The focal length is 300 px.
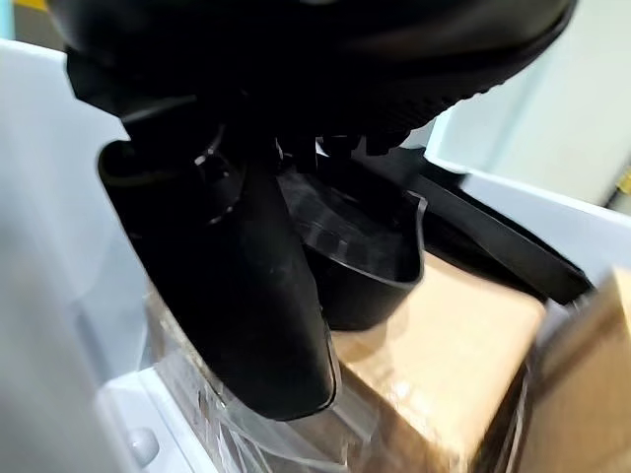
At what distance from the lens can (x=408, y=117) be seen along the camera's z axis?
0.188 ft

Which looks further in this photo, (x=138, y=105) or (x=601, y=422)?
(x=601, y=422)

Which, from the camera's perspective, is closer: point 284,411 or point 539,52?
point 539,52

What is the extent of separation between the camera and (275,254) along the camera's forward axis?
6.4 cm

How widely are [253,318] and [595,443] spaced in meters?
0.157

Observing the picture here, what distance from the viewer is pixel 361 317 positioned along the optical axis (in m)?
0.125

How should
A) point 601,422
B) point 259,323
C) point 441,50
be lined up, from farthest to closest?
point 601,422 → point 259,323 → point 441,50

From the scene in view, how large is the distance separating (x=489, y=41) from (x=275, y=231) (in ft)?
0.159

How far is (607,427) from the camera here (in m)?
0.120

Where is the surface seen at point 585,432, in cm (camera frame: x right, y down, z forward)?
(12.3, 8.5, 13.1)

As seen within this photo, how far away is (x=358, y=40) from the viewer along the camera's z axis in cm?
4.2

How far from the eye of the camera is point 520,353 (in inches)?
6.91

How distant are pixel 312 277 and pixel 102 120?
0.843 feet

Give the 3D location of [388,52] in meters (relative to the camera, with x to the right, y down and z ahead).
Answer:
(0.011, -0.029, 0.044)

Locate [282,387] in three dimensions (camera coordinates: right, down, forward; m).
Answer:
(-0.009, 0.040, 0.082)

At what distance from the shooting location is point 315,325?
0.081m

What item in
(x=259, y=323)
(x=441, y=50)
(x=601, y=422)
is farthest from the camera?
(x=601, y=422)

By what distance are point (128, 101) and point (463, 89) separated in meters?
0.057

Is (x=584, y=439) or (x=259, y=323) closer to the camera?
(x=259, y=323)

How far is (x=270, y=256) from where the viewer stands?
2.50 inches

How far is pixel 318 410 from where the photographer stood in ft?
0.307

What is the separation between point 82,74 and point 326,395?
0.096 meters
